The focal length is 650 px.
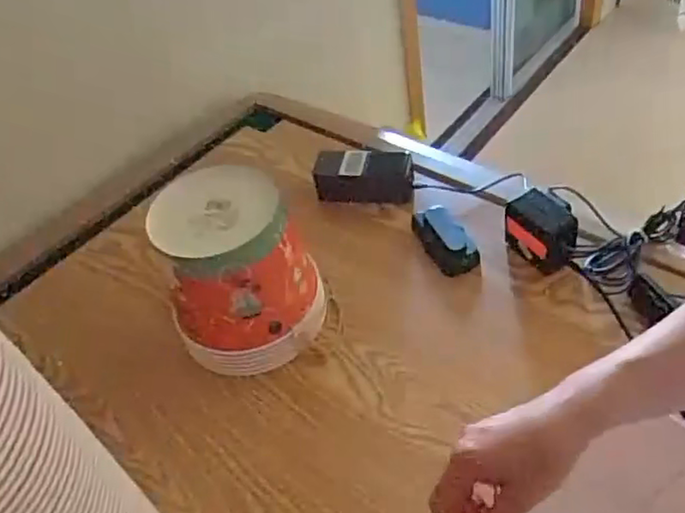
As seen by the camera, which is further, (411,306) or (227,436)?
(411,306)

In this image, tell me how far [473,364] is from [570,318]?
0.124 m

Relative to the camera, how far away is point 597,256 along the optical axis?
0.740 meters

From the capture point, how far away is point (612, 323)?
70.2 centimetres

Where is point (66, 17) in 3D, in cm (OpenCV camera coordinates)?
(-42.1, -36.8, 103.8)

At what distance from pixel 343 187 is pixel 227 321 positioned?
279mm

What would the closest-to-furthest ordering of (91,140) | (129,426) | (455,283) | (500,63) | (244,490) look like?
1. (244,490)
2. (129,426)
3. (455,283)
4. (91,140)
5. (500,63)

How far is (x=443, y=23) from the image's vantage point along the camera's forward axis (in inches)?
109.52

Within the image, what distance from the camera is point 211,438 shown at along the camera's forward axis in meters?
0.679

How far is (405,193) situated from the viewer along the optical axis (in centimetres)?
87.2

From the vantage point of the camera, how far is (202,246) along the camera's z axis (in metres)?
0.625

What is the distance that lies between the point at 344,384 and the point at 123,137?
835 mm

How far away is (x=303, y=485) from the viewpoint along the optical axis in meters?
0.627

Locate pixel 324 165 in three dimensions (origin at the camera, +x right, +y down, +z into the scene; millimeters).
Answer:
(-23, -121, 867)

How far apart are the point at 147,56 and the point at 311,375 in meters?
0.719

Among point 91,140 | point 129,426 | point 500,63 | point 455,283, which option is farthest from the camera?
point 500,63

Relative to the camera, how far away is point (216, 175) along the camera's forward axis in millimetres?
711

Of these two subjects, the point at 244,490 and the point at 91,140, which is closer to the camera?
the point at 244,490

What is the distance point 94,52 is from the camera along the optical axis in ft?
3.642

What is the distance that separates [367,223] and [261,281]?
0.858 feet

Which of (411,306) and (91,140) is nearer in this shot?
(411,306)

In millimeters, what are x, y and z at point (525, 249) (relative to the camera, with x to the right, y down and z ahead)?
(224, -8, 780)

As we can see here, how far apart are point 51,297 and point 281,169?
0.349 meters
